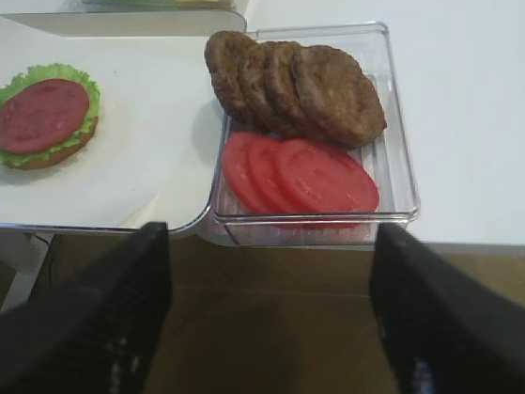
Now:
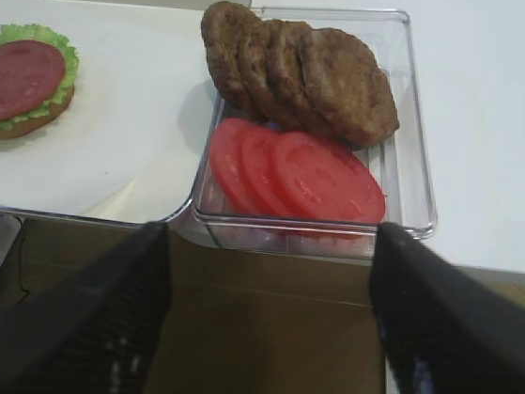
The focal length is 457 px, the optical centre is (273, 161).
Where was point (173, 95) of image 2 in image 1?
[184, 115]
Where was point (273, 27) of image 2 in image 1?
[268, 49]
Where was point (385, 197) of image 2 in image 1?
[378, 189]
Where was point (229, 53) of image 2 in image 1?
[231, 76]
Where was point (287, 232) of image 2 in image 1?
[294, 226]
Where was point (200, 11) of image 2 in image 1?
[202, 38]
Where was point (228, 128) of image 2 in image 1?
[236, 141]
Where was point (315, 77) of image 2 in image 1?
[307, 90]
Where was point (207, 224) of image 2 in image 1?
[225, 225]
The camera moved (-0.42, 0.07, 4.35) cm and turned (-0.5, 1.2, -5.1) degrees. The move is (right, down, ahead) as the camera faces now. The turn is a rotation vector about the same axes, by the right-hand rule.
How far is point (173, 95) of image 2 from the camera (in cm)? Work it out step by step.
In image 1: (184, 115)
Lens distortion: small
Corrected for the turn = (184, 115) rotated by (0.5, -1.2, 5.1) degrees = (179, 103)
Parallax in y = 103 − 95 = 8 px, too small to triangulate
Estimated depth ≈ 36.9 cm
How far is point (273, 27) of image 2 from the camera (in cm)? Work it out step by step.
In image 1: (268, 49)
Lens distortion: small
Corrected for the turn = (268, 49) rotated by (0.5, -1.2, 5.1) degrees = (269, 44)
Parallax in y = 44 − 27 = 17 px
Pixels from centre = 44 − 161 = -117 px
Depth = (focal length × move down − pixels from centre × move ahead) ÷ parallax = (457 × 0.07 − (-117) × 4.35) ÷ 17 = (31.99 − (-508.95)) ÷ 17 = 540.94 ÷ 17 = 31.8 cm
